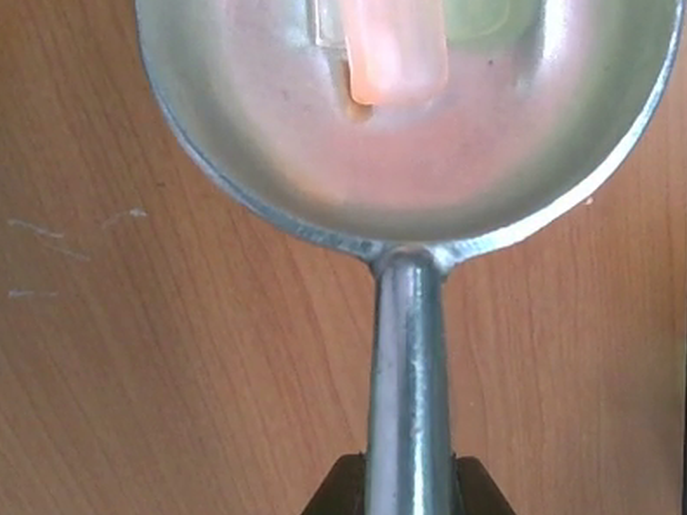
[request] Is distance camera to pixel (144, 134) smaller than 16 cm? Write 1 for yes and 0 for no.
[reply] 0
[request] What's the extra depth of pixel (89, 19) beyond pixel (462, 103)? Report lengths in centimeters.
[reply] Approximately 12.0 cm
[request] depth of pixel (281, 144)
Report lengths in centimeters.
[reply] Approximately 11.7 cm
[request] Can you tell how far pixel (238, 316) is from the camera? Report lengths in centimeters.
[reply] Approximately 28.8 cm
